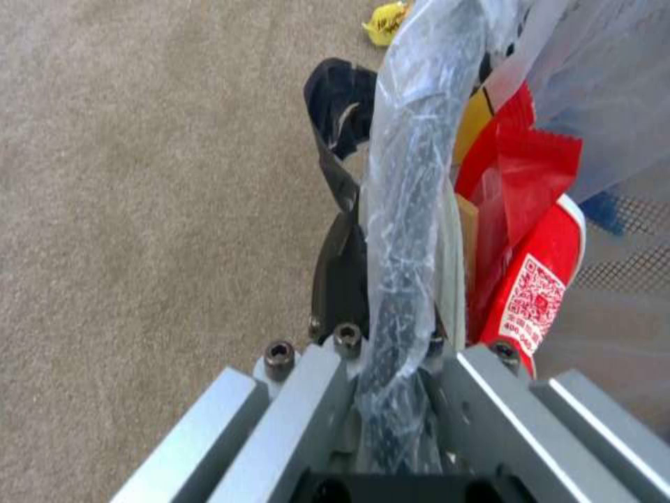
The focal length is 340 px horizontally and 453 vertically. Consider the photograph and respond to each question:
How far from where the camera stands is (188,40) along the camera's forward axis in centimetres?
46.5

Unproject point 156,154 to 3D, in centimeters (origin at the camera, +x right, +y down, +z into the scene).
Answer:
(-21.1, -9.1, 40.7)

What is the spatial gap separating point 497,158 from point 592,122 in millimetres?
89

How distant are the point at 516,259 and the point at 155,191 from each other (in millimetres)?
378

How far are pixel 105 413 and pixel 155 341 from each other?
0.207ft

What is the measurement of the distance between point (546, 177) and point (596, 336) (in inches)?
5.01

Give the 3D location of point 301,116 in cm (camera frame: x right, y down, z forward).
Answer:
(-4.1, -13.7, 44.9)

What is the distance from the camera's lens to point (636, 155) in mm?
187

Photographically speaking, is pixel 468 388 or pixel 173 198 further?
pixel 173 198

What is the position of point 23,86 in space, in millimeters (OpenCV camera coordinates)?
(-378, -155, 415)

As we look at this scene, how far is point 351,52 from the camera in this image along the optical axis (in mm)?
492

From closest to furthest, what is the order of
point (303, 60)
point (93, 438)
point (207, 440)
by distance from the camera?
point (207, 440) < point (93, 438) < point (303, 60)

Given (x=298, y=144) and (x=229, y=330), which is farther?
(x=298, y=144)

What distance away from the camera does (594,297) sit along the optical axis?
218 mm

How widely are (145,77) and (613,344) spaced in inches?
20.56

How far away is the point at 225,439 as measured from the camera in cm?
7.1

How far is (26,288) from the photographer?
345 millimetres

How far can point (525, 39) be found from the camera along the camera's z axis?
11.4cm

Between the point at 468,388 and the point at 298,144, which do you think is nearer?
the point at 468,388

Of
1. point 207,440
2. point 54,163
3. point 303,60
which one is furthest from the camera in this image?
point 303,60

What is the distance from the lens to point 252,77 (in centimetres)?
45.8

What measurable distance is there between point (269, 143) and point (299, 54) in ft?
0.402

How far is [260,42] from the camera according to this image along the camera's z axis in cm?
47.9
